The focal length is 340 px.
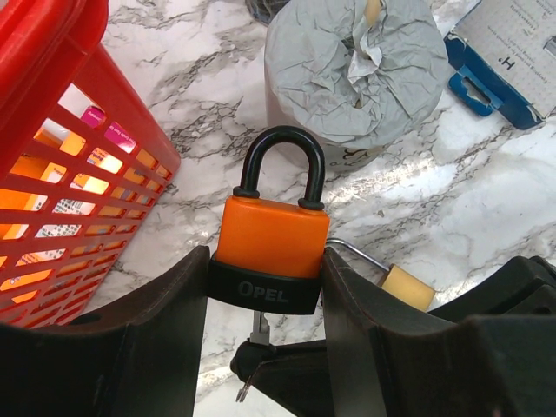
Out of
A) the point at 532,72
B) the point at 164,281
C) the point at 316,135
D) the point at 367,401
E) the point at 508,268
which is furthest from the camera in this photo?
the point at 532,72

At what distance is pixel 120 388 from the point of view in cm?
6.4

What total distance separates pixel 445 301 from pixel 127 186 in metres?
0.29

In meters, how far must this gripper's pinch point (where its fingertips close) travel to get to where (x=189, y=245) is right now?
0.19

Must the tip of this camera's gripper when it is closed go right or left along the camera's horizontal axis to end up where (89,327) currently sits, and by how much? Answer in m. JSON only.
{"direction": "left", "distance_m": 0.031}

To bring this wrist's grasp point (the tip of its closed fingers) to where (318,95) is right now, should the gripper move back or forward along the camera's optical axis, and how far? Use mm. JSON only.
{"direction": "forward", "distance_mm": 57}

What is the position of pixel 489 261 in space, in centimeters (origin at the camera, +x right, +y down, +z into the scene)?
(19.8, 4.7, 31.8)

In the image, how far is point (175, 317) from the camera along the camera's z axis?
0.315 ft

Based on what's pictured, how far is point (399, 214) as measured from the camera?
0.32 meters

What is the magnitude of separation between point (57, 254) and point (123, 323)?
0.17m

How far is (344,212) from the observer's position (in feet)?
1.06

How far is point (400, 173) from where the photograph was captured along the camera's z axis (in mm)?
325

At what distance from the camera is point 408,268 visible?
0.32 meters

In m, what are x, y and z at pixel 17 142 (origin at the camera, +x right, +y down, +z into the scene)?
(-0.082, -0.022, 0.106)

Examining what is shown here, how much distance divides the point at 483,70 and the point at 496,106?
1.38 inches

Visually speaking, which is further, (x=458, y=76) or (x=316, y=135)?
(x=458, y=76)

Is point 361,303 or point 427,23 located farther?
point 427,23

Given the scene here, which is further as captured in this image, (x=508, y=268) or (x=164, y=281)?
(x=508, y=268)

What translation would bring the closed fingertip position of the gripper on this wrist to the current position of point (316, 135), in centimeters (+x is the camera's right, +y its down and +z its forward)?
(2.9, -6.7, 6.1)

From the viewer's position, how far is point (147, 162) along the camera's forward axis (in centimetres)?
24.2

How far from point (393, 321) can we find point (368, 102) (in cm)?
16.4

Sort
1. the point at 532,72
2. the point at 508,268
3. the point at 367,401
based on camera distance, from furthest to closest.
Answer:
the point at 532,72
the point at 508,268
the point at 367,401

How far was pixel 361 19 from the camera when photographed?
212mm

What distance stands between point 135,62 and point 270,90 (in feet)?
0.63

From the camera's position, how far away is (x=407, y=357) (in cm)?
4.9

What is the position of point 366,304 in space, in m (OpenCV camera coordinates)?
(0.021, 0.023, 0.085)

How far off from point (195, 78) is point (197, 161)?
8.3 cm
